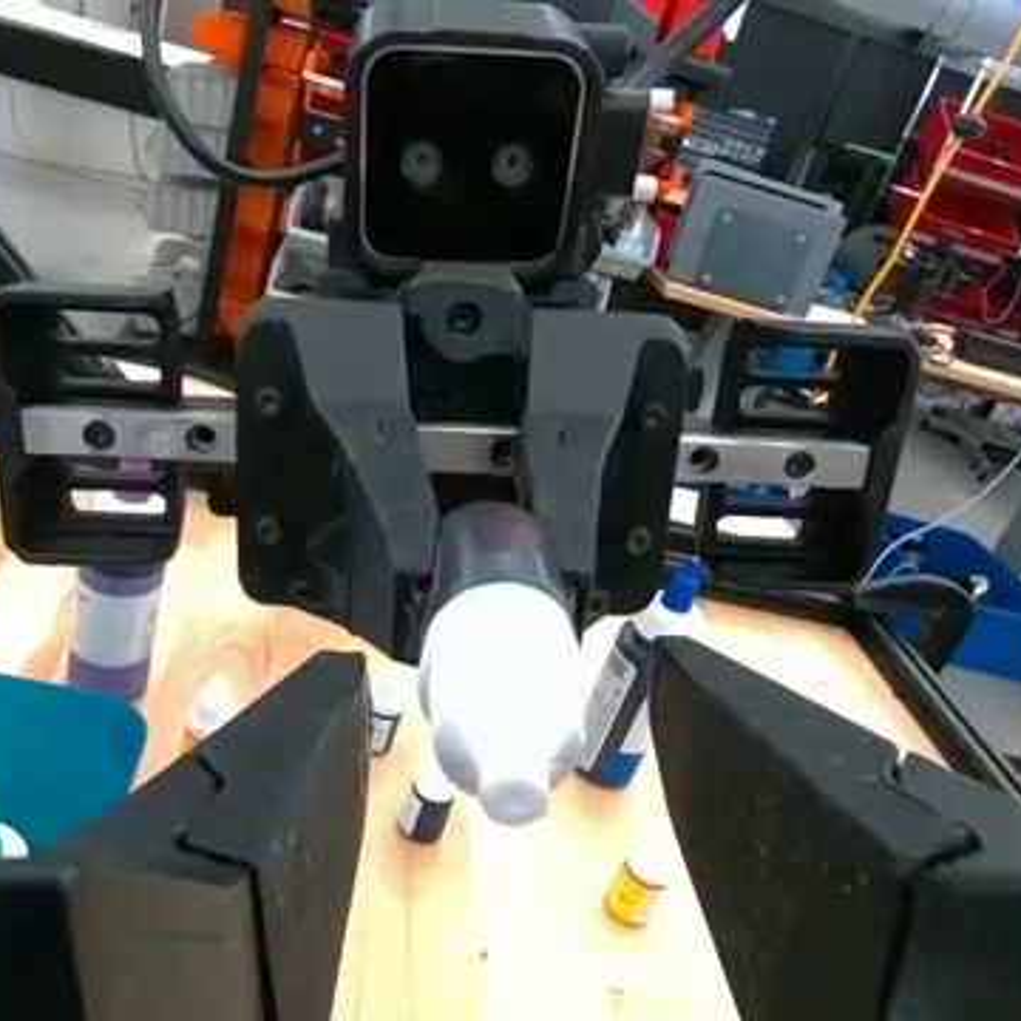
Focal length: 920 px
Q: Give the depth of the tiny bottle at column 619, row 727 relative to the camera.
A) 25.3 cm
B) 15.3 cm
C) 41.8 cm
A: C)
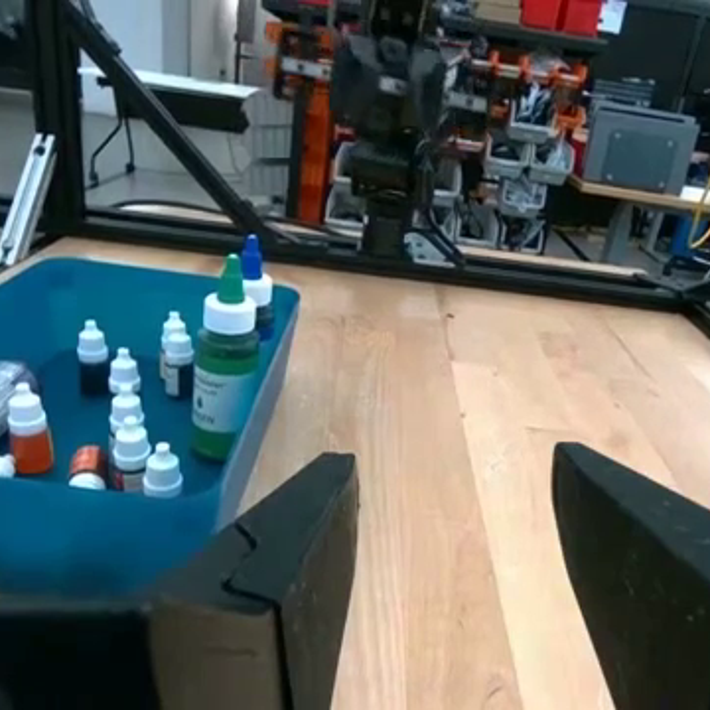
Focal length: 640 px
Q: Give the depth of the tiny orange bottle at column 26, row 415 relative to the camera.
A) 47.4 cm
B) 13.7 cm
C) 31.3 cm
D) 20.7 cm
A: C)
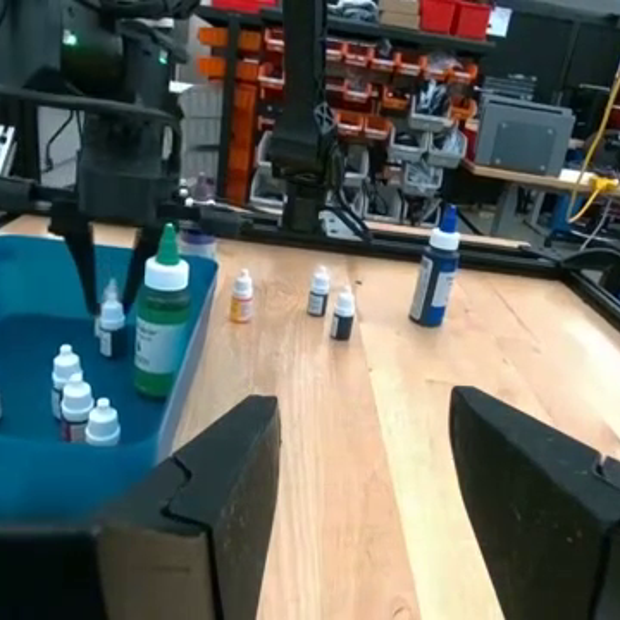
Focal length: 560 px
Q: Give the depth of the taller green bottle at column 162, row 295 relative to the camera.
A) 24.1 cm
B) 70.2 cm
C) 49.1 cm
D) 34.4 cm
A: D)
